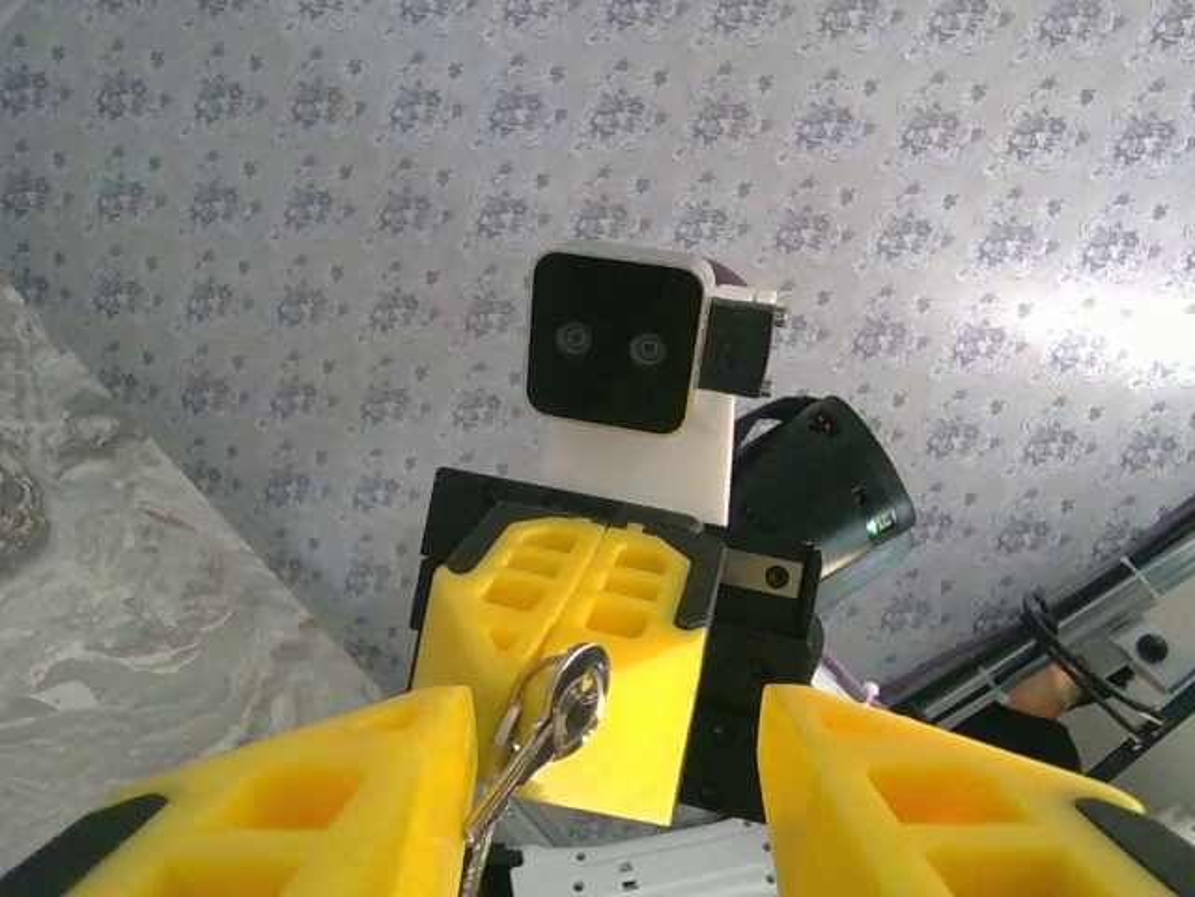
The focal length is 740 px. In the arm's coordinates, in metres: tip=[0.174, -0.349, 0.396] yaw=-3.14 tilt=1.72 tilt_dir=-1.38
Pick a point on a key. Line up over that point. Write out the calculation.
Key: at (579, 686)
Spot straight below the gripper: (517, 798)
Error right in the image ~ -0.001 m
Error up in the image ~ 0.014 m
Image right, in the arm's axes = (cos(yaw), sin(yaw)) = (cos(-3.14), sin(-3.14)) = (-1.000, -0.002)
Image up, in the arm's axes = (-sin(yaw), cos(yaw)) = (0.002, -1.000)
Move = error right * image right + error up * image up = -0.001 * (-1.000, -0.002) + 0.014 * (0.002, -1.000) = (0.001, -0.014) m
Target = tip + move = (0.174, -0.349) + (0.001, -0.014) = (0.175, -0.363) m
Length of the move = sqrt(0.001**2 + (-0.014)**2) = 0.014 m
Lined up to begin with (within 0.02 m)? 0.014 < 0.02, so yes
